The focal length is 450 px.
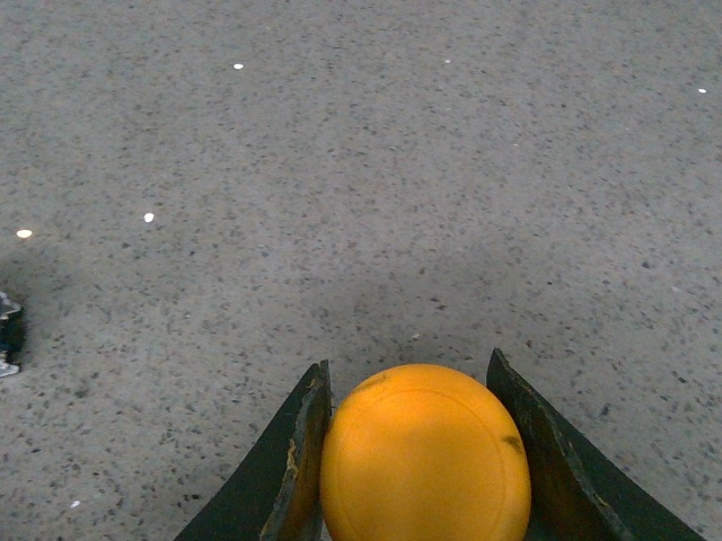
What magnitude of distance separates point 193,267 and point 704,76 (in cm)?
27.9

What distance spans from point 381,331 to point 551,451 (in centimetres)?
11.0

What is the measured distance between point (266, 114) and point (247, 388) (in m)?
0.136

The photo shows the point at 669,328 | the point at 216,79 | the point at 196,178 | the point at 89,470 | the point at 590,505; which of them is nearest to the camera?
the point at 590,505

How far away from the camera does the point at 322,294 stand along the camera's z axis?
0.185 m

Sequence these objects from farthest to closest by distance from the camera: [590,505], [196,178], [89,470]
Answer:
[196,178]
[89,470]
[590,505]

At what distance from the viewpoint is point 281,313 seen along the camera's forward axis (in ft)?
0.595

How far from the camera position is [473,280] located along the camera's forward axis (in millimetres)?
188

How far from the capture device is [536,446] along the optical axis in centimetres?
7.5

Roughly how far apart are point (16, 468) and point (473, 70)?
10.53 inches

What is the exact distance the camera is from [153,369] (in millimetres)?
171

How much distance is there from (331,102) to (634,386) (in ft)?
0.614

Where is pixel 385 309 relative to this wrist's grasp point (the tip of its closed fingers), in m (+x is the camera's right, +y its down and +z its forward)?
(0.000, -0.005, 0.081)

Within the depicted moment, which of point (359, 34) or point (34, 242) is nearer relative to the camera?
point (34, 242)

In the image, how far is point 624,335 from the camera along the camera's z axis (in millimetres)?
178

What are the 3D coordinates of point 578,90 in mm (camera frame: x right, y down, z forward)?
(114, -98, 235)

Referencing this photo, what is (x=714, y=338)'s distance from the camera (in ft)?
0.581

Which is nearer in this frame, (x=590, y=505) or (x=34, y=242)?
(x=590, y=505)

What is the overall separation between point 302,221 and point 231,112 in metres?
0.076

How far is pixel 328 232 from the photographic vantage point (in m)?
0.198

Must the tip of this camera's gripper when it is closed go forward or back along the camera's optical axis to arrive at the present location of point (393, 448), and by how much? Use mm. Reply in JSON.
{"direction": "back", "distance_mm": 24}

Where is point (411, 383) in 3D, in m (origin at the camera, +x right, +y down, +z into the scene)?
(0.009, 0.020, 0.084)

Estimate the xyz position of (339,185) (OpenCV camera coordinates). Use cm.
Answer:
(-1.0, -4.2, 20.8)

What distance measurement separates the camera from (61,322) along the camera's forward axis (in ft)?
0.584

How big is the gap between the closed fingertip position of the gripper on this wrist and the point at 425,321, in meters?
0.080

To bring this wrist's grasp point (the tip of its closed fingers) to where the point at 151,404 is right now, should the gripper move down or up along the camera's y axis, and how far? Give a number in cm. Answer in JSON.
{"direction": "down", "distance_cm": 2.9}

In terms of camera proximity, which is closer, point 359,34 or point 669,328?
point 669,328
